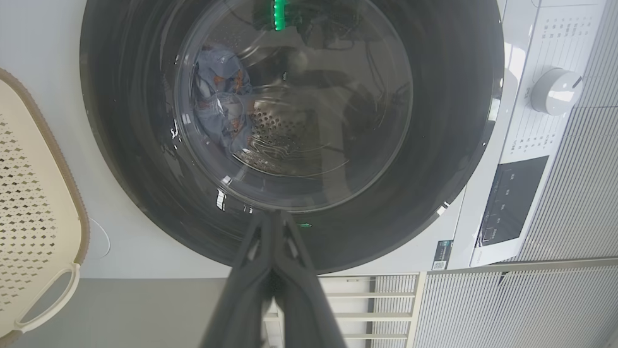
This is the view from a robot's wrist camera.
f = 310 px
Question: What distance is the point at (67, 100) from the camera at? A rough figure will do. Write numbers in words.
Answer: Thirty-eight centimetres

Question: Straight-line distance, the point at (55, 198) to the point at (424, 137)? A rough figure will do. Write numbers in words.
Answer: Fifty-one centimetres

Question: So how far away from us is the point at (424, 137) in this picture? A rough figure will do. Write numbers in words.
Answer: Thirty-nine centimetres

Question: What's the depth of the point at (413, 14) in this frame? A rough figure will do. Write numbers in words.
Answer: Thirty-four centimetres

Question: Let me know whether the point at (117, 189) is farther from the camera than 60 centimetres. True or false?
Answer: False

Question: please estimate depth for the point at (55, 198)
A rough figure will do. Write numbers in words.
Answer: Forty-one centimetres

Question: Looking at this photo, is the point at (8, 336) or the point at (71, 107) farther from where the picture was taken?
Answer: The point at (71, 107)

